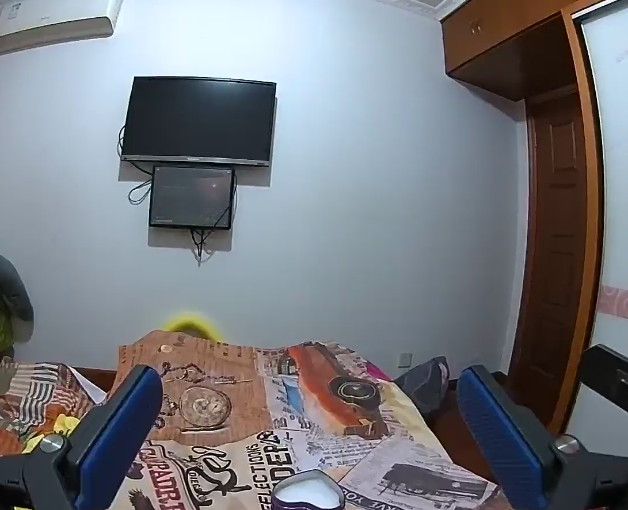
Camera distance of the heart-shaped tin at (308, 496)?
1.3 feet
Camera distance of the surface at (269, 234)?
5.7 feet
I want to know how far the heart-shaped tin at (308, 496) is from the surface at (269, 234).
4.6 feet
